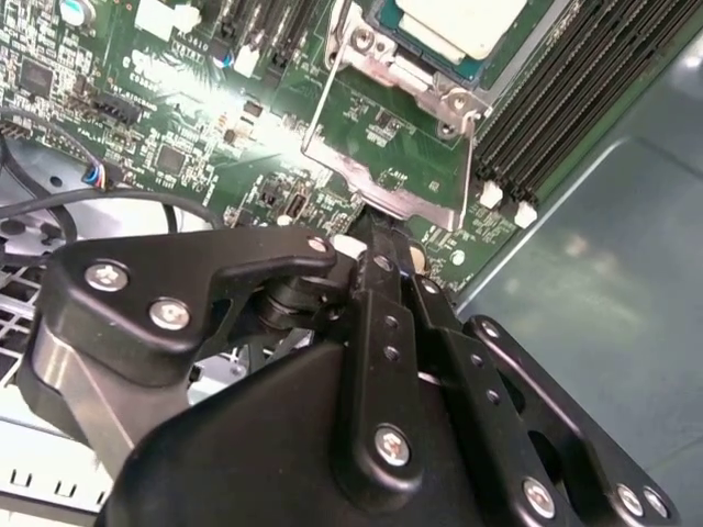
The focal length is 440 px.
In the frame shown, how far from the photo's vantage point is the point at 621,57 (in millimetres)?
172

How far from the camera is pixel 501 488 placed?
0.065 meters

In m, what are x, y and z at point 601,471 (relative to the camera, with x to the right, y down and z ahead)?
(0.049, 0.041, 0.083)

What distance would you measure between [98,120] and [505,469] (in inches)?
7.87

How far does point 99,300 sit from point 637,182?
0.187m

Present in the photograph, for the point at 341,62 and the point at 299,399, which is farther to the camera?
the point at 341,62

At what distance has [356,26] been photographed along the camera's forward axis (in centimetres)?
16.2

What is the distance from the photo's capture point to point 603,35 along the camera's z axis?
0.168 meters

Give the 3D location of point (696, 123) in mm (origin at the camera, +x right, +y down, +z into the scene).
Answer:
(126, -50, 156)

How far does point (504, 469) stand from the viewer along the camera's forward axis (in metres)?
0.068

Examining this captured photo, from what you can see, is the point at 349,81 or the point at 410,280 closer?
the point at 410,280

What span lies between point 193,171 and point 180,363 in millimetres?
151

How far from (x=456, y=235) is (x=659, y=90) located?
0.103 meters

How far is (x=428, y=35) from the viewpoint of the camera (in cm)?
16.2

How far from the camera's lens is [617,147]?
18.5 cm

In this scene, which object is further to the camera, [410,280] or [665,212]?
[665,212]

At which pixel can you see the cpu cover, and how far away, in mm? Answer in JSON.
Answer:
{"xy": [385, 143], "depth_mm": 193}

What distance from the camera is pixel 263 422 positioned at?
0.209 feet
